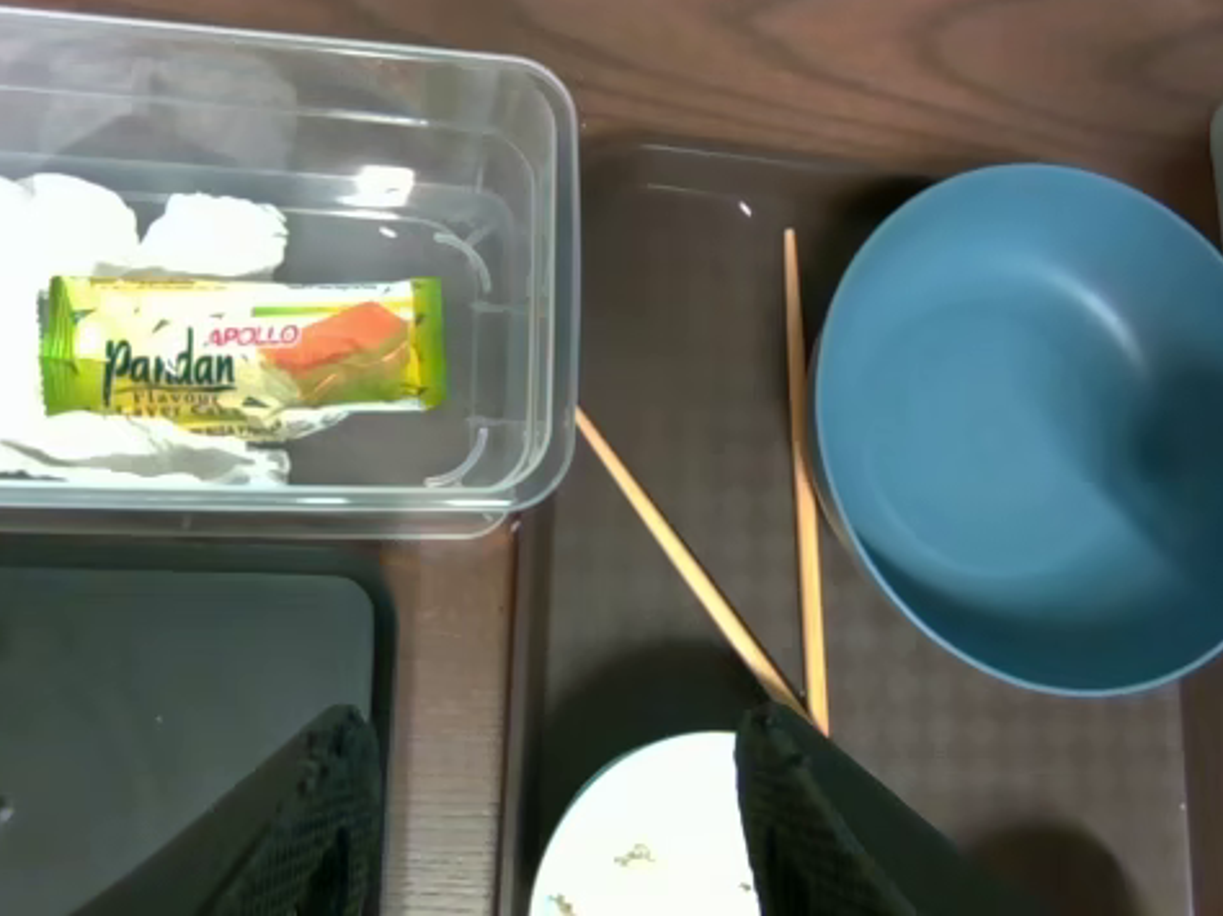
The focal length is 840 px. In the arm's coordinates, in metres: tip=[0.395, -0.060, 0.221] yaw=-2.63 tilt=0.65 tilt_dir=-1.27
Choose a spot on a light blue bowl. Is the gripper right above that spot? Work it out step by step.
Light blue bowl: pixel (1056, 416)
Going straight down, the gripper lands at: (451, 646)
Error right in the picture ≈ 0.257 m
Error up in the picture ≈ 0.096 m
Picture right, in the arm's axes = (cos(yaw), sin(yaw)) = (cos(-2.63), sin(-2.63)) = (-0.872, -0.490)
Picture up, in the arm's axes = (-sin(yaw), cos(yaw)) = (0.490, -0.872)
Move = error right · picture right + error up · picture up = 0.257 · (-0.872, -0.490) + 0.096 · (0.490, -0.872) = (-0.177, -0.210) m
New position = tip + move = (0.395, -0.060) + (-0.177, -0.210) = (0.218, -0.270) m
Distance to move = √((-0.177)² + (-0.210)²) = 0.275 m
Lined up (within 0.02 m)? 0.275 ≥ 0.02, so no
